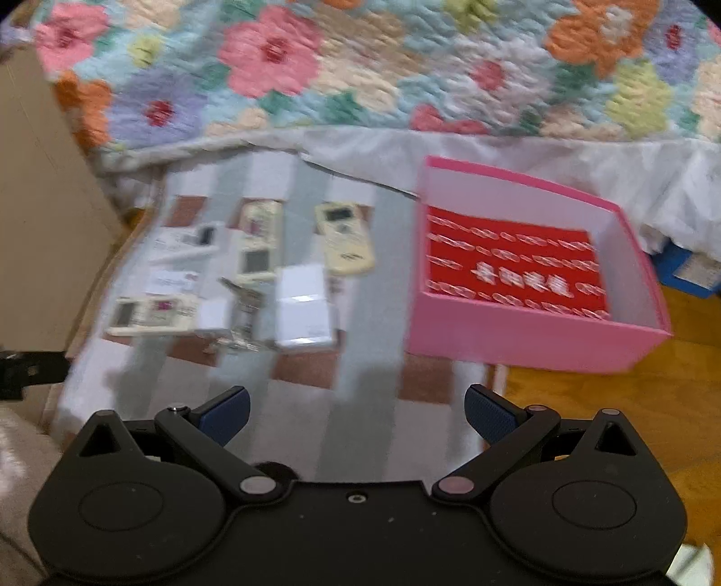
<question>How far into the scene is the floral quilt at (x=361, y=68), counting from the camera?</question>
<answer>about 36.0 centimetres</answer>
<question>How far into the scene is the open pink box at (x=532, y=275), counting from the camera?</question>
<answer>about 37.0 centimetres</answer>
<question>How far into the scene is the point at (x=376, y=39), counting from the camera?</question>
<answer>about 30.9 centimetres</answer>
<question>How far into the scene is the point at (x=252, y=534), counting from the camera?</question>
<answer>about 4.4 centimetres</answer>
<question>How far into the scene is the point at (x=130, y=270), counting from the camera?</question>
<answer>about 42.1 centimetres</answer>
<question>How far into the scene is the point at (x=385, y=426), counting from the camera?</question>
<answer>about 31.4 centimetres</answer>
